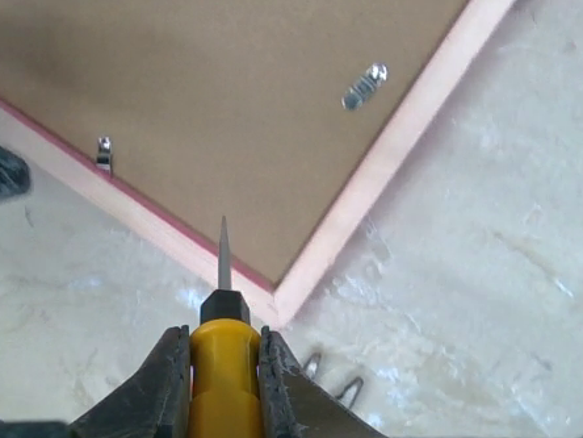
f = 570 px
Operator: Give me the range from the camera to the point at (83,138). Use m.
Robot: Its depth is about 0.288m.
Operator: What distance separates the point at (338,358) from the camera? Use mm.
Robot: Around 295mm.
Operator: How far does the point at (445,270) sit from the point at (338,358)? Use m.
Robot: roughly 0.070m
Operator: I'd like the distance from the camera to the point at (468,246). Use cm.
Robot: The depth is 27.4cm.
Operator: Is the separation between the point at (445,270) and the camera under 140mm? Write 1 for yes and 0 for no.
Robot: 0
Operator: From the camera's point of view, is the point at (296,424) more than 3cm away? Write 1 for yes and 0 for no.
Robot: 1
